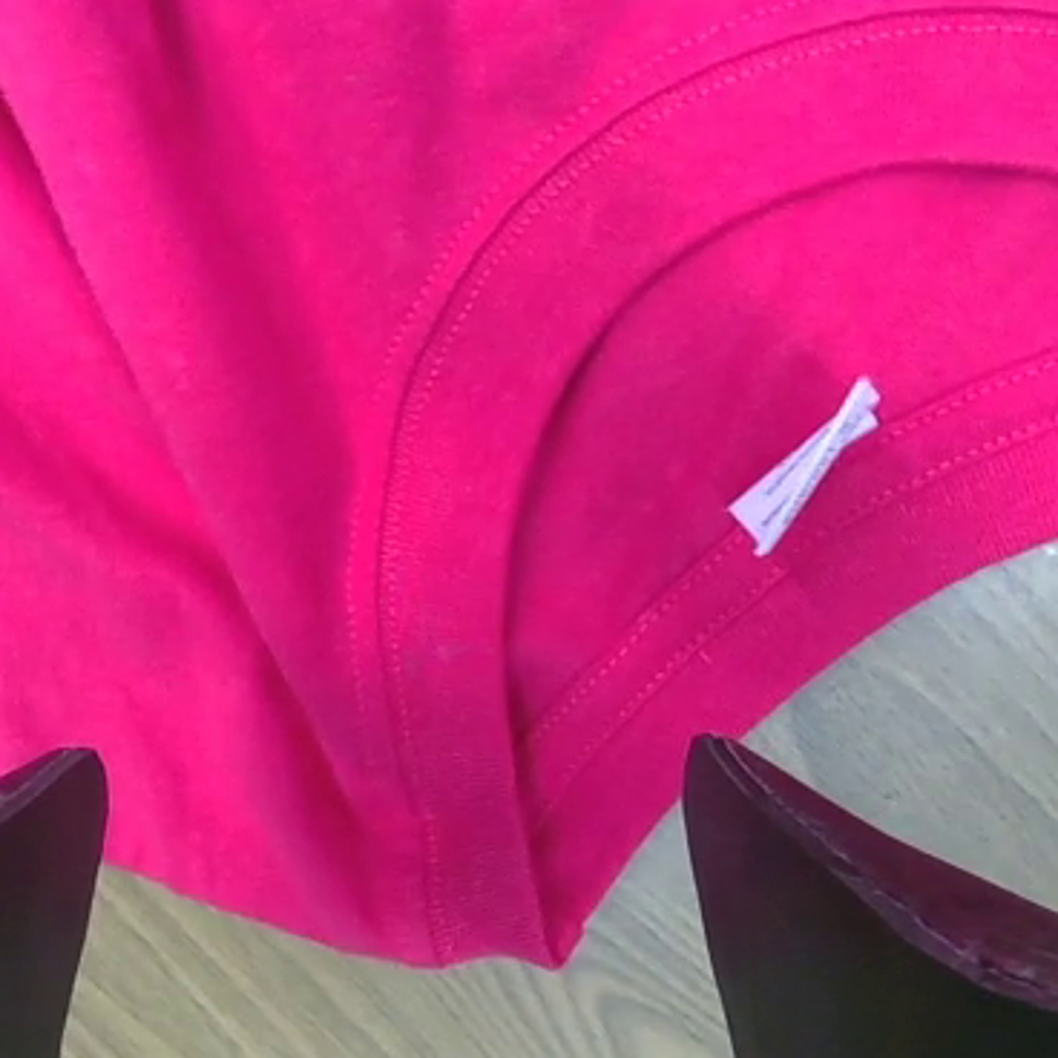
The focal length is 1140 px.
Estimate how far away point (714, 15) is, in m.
0.155
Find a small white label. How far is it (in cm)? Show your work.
Position in the image: (766, 510)
Edges: (747, 531), (877, 401)
Size in pixels = √((877 − 747)² + (531 − 401)²) = 184 px
Real size ≈ 2.7 cm
Depth = focal length × real size / size in pixels = 1140 × 2.7 / 184 = 16.7 cm
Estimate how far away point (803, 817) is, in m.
0.111
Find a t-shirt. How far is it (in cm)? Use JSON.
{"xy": [274, 366], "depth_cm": 17.7}
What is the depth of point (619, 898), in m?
0.207
